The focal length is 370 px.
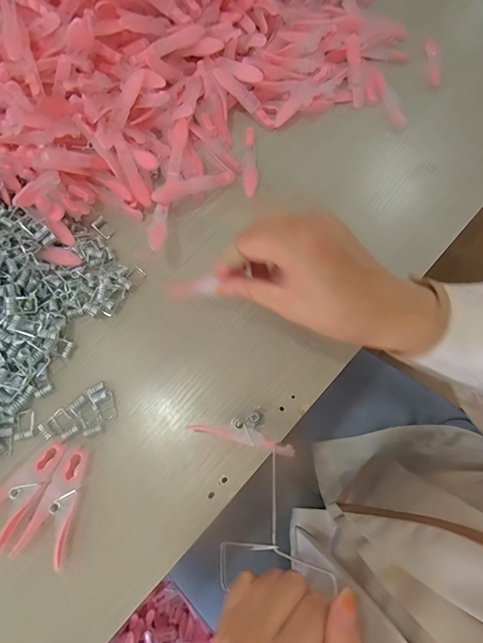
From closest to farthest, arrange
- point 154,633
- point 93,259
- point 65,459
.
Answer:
1. point 65,459
2. point 93,259
3. point 154,633

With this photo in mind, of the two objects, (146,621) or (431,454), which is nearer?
(431,454)

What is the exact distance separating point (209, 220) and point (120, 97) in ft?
0.475

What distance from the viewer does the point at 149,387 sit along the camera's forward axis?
0.301 metres

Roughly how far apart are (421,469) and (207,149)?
1.331ft

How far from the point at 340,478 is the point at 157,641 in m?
0.488

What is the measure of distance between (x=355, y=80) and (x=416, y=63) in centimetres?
8.4

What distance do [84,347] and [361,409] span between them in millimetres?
340

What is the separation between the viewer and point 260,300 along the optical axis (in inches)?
9.93

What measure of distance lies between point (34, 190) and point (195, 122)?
172 millimetres

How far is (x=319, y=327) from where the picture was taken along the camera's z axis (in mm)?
240

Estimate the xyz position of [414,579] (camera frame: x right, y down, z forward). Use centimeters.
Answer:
(10.8, 16.1, 22.8)

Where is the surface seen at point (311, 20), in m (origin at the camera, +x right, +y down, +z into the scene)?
(0.079, -0.337, 0.409)

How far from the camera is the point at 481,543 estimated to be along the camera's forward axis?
21.2 centimetres

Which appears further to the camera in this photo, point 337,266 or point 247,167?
point 247,167

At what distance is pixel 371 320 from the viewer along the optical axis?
233 mm

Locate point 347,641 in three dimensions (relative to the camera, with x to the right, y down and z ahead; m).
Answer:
(0.056, 0.168, 0.192)

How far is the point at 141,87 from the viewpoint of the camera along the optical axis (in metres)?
0.353

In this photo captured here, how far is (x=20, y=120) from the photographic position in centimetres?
32.6

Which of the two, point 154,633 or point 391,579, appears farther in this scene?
point 154,633

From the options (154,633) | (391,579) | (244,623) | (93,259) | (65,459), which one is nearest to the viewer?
(244,623)

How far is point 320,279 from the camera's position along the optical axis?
0.224 metres

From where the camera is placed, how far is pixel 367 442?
459mm
